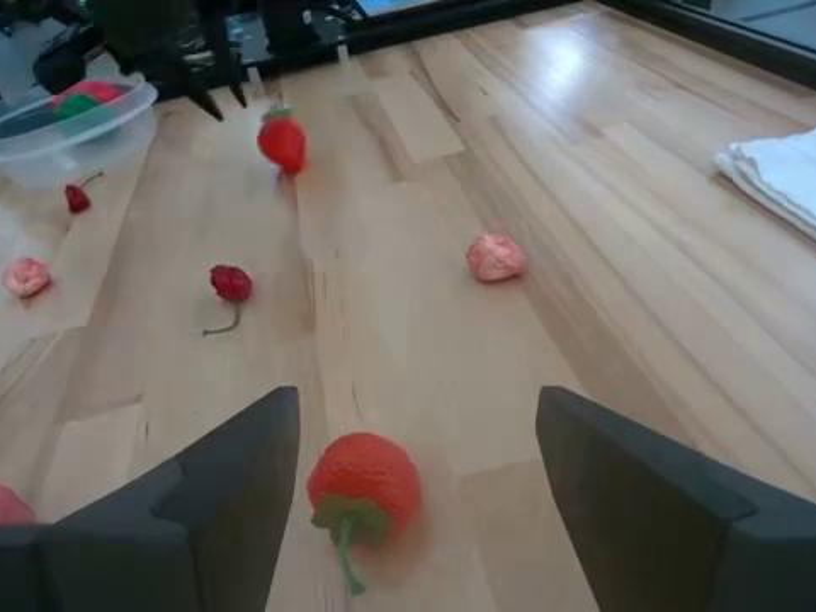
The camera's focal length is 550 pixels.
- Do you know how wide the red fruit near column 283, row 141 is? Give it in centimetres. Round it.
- approximately 5 centimetres
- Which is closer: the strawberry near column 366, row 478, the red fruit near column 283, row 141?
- the strawberry
